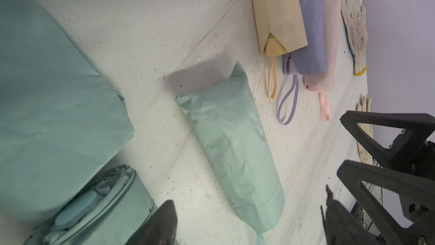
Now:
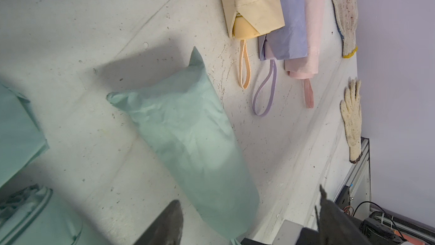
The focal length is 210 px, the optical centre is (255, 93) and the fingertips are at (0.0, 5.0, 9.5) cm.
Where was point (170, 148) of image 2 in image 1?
[218, 143]
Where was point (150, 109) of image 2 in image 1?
[207, 109]
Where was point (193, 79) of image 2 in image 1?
[238, 87]
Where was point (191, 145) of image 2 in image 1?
[235, 142]
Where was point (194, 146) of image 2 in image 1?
[238, 142]
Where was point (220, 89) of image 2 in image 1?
[252, 98]
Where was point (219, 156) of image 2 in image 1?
[256, 153]
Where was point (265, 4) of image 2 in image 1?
[293, 26]
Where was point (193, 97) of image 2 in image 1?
[239, 101]
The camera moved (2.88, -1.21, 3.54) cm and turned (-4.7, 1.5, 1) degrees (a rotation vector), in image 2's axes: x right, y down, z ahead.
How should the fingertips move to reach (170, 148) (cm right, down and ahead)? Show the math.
In image 1: (218, 143)
Lens distortion: small
Corrected for the turn = (218, 143) rotated by (4.7, -1.5, -1) degrees = (214, 126)
Disparity in x = 214 - 170 = 44 px
Pixels from centre = 214 - 255 = -41 px
Depth = (focal length · move right - pixels from centre · move ahead) / disparity = (210 · 2.88 - (-41) · 3.54) / 44 = (604.8 - (-145.14)) / 44 = 749.94 / 44 = 17.0 cm
Right of the camera ≈ -6.9 cm
Down from the camera ≈ 4.2 cm
From the fingertips = (right, down, depth) - fingertips = (-6.9, 4.2, 17.0) - (0.0, 5.0, 9.5) = (-6.9, -0.8, 7.5) cm
Between the fingers? no
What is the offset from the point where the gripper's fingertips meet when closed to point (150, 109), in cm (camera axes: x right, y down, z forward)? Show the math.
In image 1: (207, 109)
Lens distortion: small
Corrected for the turn = (207, 109) rotated by (4.7, -1.5, -1) degrees = (201, 93)
Disparity in x = 201 - 150 = 51 px
Pixels from centre = 201 - 255 = -54 px
Depth = (focal length · move right - pixels from centre · move ahead) / disparity = (210 · 2.88 - (-54) · 3.54) / 51 = (604.8 - (-191.16)) / 51 = 795.96 / 51 = 15.6 cm
Right of the camera = (x - centre x) · depth / focal length = (150 - 255) · 15.6 / 210 = -7.8 cm
Down from the camera = (y - centre y) · depth / focal length = (109 - 93) · 15.6 / 210 = 1.2 cm
From the fingertips = (right, down, depth) - fingertips = (-7.8, 1.2, 15.6) - (0.0, 5.0, 9.5) = (-7.8, -3.8, 6.1) cm
Between the fingers? no
